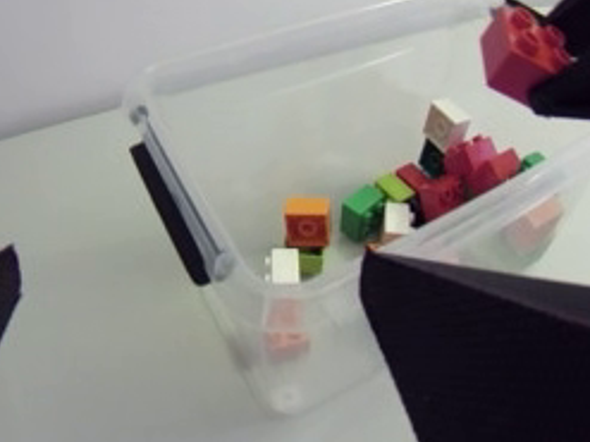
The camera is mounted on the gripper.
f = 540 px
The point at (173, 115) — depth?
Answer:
0.317 m
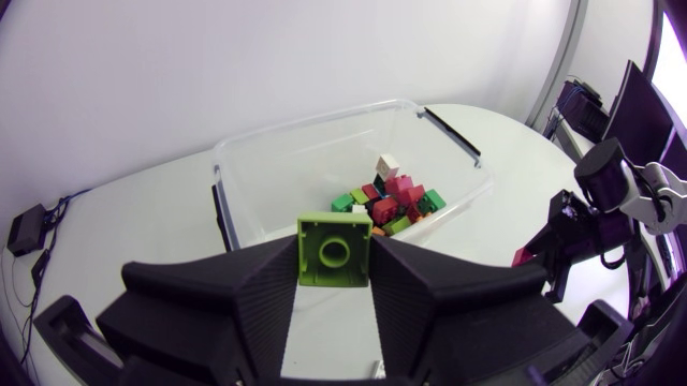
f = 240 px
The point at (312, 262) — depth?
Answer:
0.103 m
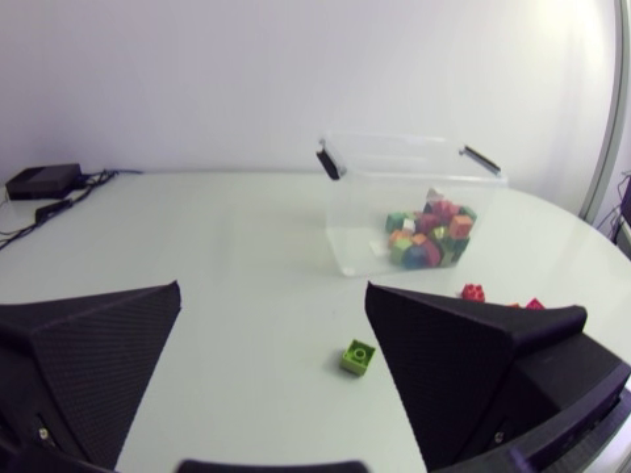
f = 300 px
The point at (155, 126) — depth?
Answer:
0.640 m
